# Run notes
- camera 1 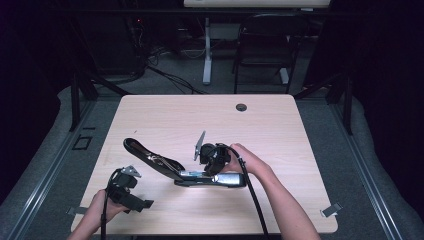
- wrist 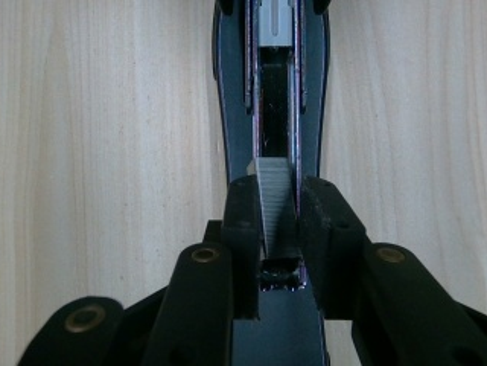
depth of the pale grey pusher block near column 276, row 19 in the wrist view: 120 mm
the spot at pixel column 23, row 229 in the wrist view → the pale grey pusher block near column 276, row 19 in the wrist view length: 153 mm
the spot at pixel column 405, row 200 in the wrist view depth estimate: 157 mm
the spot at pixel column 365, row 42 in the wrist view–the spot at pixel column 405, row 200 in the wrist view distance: 79 mm
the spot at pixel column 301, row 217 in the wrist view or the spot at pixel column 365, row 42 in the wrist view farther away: the spot at pixel column 365, row 42 in the wrist view
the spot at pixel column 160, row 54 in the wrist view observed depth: 164 mm
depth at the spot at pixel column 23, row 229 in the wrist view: 165 mm
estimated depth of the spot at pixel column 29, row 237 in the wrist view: 165 mm
